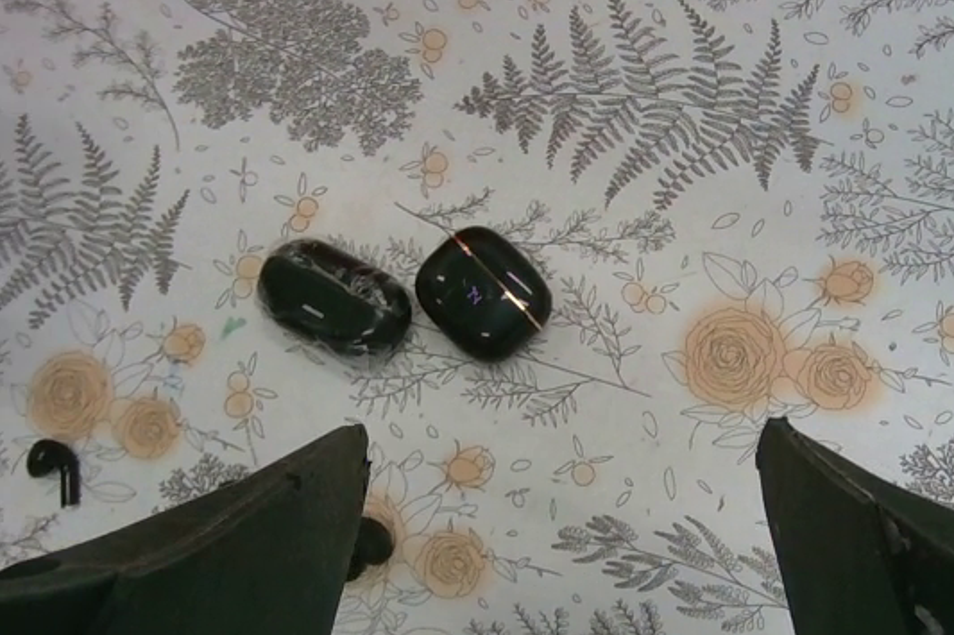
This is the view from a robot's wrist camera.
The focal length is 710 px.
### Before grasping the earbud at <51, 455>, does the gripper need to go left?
Yes

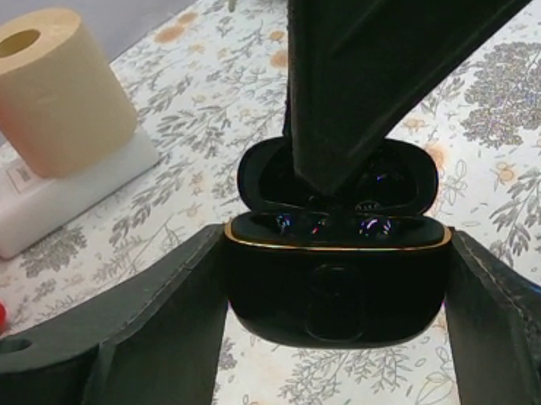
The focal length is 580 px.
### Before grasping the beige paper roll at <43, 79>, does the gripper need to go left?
Yes

